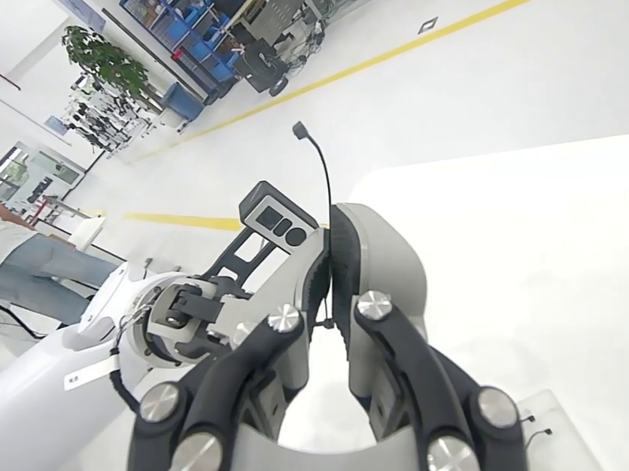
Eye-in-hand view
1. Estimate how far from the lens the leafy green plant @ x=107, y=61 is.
4.76 m
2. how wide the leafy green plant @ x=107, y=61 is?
0.53 m
